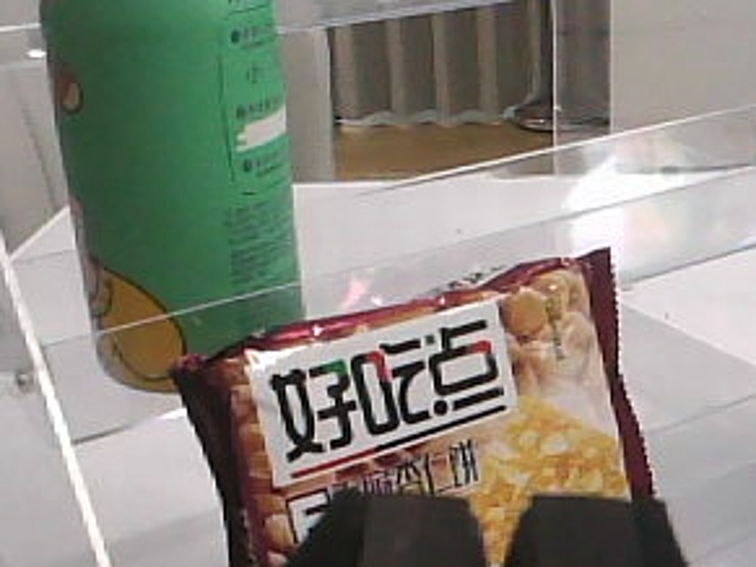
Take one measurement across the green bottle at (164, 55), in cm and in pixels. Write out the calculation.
Real size ≈ 6.5 cm
Endpoints: (47, 74), (278, 37)
Apparent size = √((278 - 47)² + (74 - 37)²) = 234 px
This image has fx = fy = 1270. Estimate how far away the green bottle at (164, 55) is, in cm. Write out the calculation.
Distance from the camera = focal length × real size / apparent size = 1270 × 6.5 / 234 = 35.3 cm
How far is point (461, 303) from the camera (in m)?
0.38
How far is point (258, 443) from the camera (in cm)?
34.2
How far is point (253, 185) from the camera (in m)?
0.37
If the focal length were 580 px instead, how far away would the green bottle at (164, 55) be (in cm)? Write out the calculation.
Distance from the camera = focal length × real size / apparent size = 580 × 6.5 / 234 = 16.1 cm
